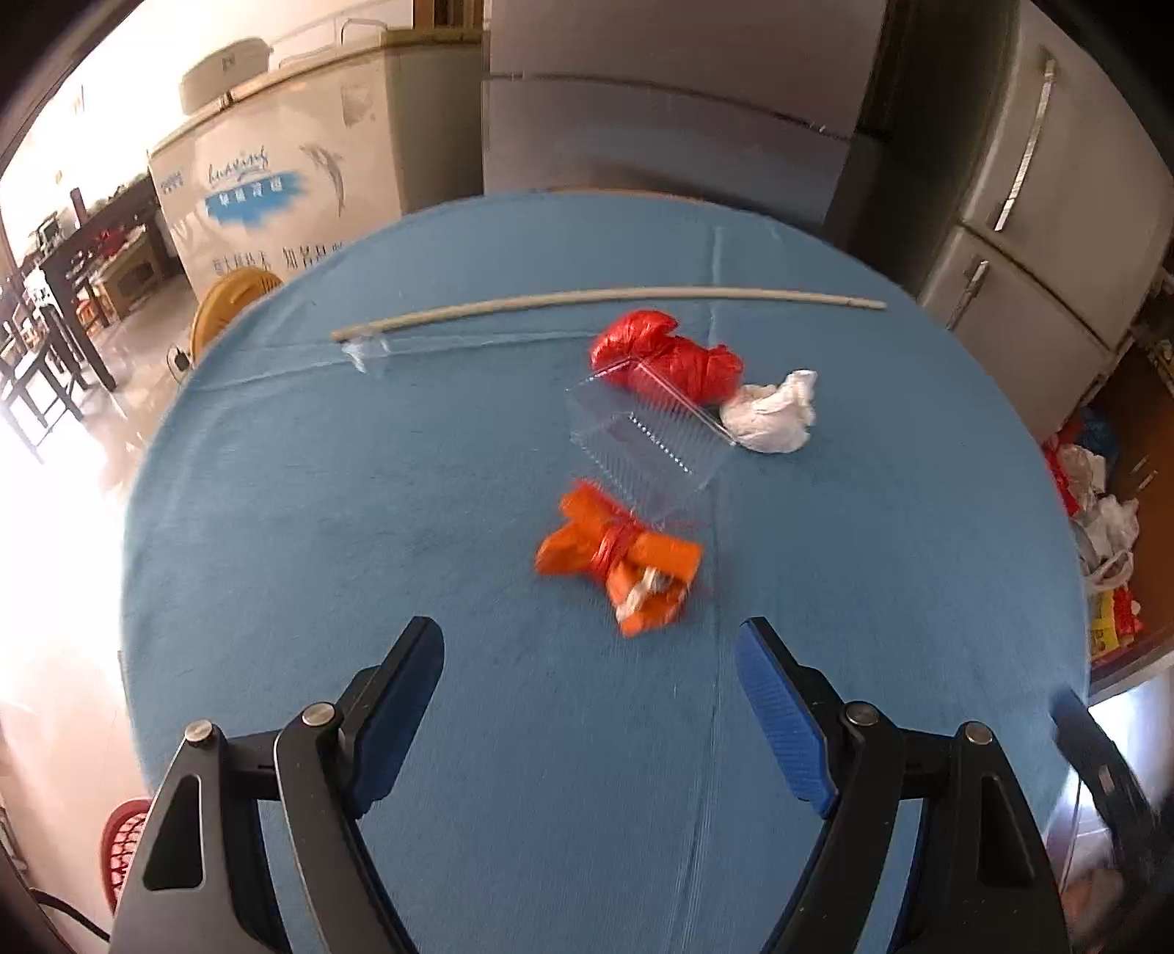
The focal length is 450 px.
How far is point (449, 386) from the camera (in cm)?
27.6
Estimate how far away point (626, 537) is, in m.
0.197
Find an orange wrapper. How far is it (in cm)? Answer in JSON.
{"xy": [646, 571], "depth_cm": 19.1}
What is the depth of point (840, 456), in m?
0.268
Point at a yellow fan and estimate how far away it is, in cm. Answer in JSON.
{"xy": [242, 286], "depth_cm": 70.2}
